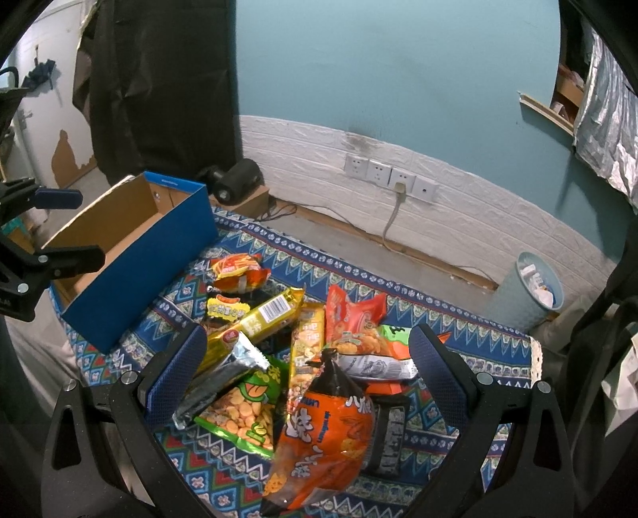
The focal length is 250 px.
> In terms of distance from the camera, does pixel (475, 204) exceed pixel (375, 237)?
no
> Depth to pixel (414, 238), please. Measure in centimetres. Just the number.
89.4
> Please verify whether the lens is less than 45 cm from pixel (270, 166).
no
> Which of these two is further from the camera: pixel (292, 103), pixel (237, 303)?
pixel (292, 103)
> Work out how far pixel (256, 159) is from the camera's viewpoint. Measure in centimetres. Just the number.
103.3
